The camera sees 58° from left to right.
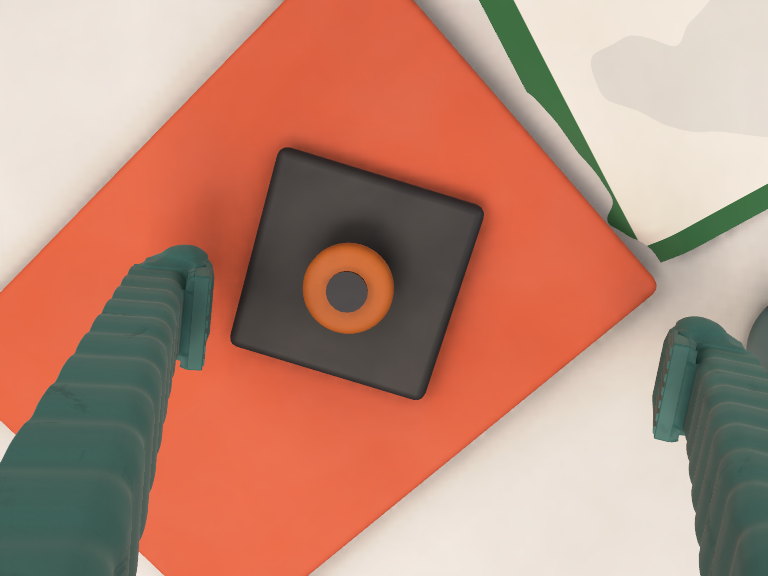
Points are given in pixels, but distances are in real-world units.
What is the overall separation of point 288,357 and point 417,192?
0.10m

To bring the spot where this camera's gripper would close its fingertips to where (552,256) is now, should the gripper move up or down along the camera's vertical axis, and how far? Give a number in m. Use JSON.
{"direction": "up", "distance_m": 0.035}

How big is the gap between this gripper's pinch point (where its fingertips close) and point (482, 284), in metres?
0.05

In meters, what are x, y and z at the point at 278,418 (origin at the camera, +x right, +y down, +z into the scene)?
(-0.054, 0.067, 0.353)

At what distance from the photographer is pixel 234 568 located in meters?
0.37

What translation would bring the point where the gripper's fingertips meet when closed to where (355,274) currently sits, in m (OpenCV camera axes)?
(-0.033, -0.025, -0.007)

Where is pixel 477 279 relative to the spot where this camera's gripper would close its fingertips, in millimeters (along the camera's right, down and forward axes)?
(24, -24, 31)

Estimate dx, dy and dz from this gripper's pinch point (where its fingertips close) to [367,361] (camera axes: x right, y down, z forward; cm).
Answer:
(-2.9, 1.6, 3.0)

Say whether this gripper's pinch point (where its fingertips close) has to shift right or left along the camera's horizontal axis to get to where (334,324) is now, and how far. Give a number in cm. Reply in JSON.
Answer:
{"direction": "left", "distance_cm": 4.2}

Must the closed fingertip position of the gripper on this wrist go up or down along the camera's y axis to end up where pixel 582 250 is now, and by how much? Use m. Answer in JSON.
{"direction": "up", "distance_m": 0.037}

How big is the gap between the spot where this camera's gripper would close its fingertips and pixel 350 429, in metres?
0.08

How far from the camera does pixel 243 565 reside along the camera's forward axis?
0.37 m

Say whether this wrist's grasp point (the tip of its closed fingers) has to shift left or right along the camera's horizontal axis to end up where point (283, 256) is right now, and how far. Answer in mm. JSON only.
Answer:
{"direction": "left", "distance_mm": 68}

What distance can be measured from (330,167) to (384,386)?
4.23 inches

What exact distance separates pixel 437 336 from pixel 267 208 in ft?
0.33

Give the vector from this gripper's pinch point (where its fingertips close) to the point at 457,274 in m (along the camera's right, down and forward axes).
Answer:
(0.013, -0.026, 0.020)

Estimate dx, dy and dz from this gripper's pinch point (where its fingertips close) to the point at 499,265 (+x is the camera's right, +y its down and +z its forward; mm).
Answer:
(35, -30, 29)

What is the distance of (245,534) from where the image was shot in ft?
1.21

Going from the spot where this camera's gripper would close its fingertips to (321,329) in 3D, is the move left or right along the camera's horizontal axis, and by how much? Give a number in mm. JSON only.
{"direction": "left", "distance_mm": 51}

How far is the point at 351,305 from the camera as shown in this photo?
0.30 m
